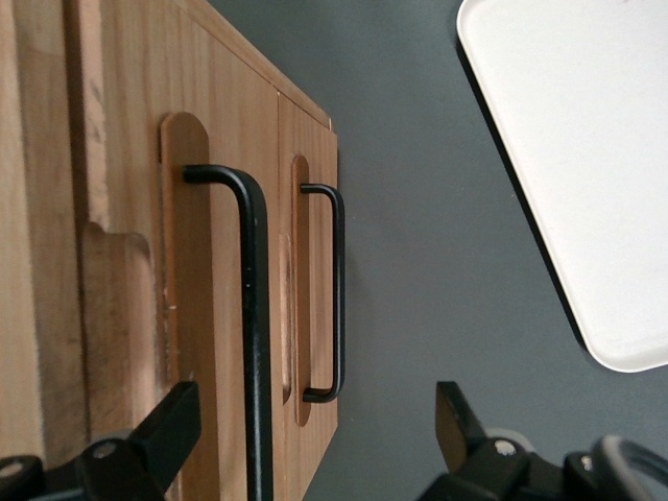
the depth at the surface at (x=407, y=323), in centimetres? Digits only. 42.5
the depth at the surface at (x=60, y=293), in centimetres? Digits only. 11.8
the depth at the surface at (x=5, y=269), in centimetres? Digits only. 11.1
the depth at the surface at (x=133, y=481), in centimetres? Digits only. 8.4
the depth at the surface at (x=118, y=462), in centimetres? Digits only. 9.5
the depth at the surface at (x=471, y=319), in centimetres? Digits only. 40.9
